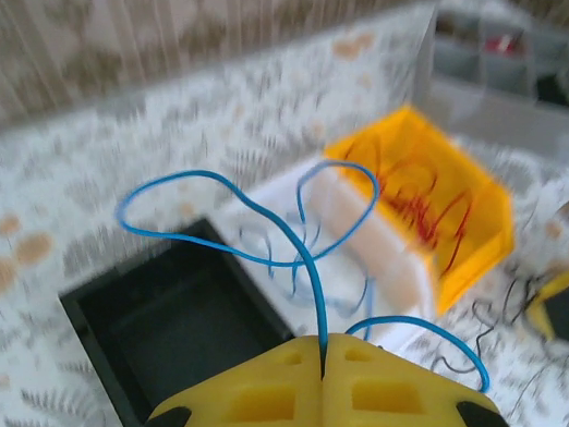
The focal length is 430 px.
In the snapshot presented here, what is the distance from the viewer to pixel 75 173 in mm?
460

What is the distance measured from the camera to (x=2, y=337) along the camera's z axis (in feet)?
1.216

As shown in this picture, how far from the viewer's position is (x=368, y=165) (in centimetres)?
45.5

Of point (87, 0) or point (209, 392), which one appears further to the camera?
point (87, 0)

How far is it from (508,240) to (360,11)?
0.463 meters

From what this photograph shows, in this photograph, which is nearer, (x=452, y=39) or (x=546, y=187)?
(x=546, y=187)

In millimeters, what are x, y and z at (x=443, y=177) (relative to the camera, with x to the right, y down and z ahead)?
(167, -38, 435)

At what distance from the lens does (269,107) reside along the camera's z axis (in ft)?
1.737

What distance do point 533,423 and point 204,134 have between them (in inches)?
17.23

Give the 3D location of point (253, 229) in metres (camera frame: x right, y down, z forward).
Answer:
(-0.029, 0.015, 0.403)

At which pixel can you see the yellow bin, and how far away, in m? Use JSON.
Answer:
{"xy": [486, 217], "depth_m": 0.409}

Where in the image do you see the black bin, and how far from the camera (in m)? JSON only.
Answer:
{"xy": [169, 332], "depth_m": 0.377}

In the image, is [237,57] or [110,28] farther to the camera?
[237,57]

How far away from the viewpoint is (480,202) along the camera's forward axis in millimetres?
408

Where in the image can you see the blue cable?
(321, 300)

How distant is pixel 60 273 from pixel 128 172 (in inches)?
4.85

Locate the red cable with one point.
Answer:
(425,229)

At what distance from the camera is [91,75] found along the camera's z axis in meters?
0.518

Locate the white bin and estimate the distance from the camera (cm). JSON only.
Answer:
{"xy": [397, 271], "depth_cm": 36.5}

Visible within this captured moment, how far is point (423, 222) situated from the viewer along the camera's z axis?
1.452 ft

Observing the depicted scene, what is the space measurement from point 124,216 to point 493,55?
46.3cm

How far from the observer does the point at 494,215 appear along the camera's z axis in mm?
401
